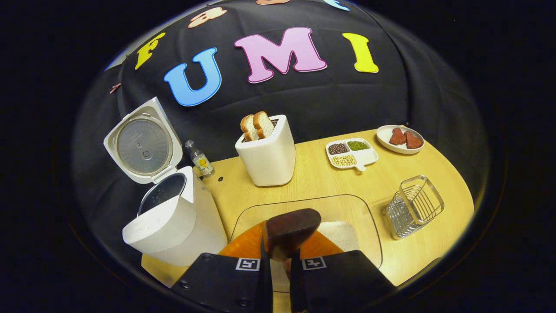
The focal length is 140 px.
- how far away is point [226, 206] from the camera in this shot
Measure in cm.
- 38.1 cm
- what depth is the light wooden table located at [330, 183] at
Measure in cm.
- 34.7 cm
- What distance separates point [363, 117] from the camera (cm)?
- 59.7 cm
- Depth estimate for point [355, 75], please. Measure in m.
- 0.478 m
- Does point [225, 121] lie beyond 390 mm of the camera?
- yes
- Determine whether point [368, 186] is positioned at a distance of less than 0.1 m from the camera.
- no
